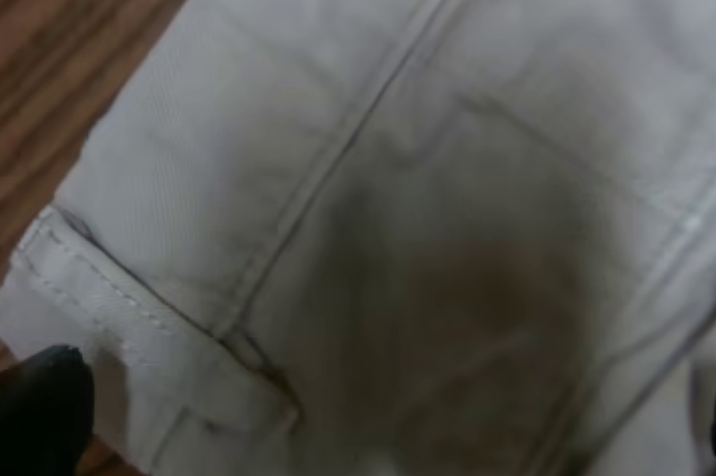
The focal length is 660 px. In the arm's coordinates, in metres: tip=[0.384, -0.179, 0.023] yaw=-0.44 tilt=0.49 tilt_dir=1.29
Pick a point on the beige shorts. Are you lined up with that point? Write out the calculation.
Beige shorts: pixel (427, 274)
Spot straight below the gripper: (417, 330)
Gap right in the picture ~ 0.002 m
Gap up in the picture ~ 0.011 m
Picture right, in the arm's axes = (cos(yaw), sin(yaw)) = (cos(-0.44), sin(-0.44)) = (0.905, -0.426)
Picture up, in the arm's axes = (-sin(yaw), cos(yaw)) = (0.426, 0.905)
Move = gap right * picture right + gap up * picture up = 0.002 * (0.905, -0.426) + 0.011 * (0.426, 0.905) = (0.006, 0.009) m
New position = tip + move = (0.384, -0.179) + (0.006, 0.009) = (0.390, -0.170) m
Distance to move = sqrt(0.006**2 + 0.009**2) = 0.011 m
Lined up (within 0.02 m)? 0.011 < 0.02, so yes
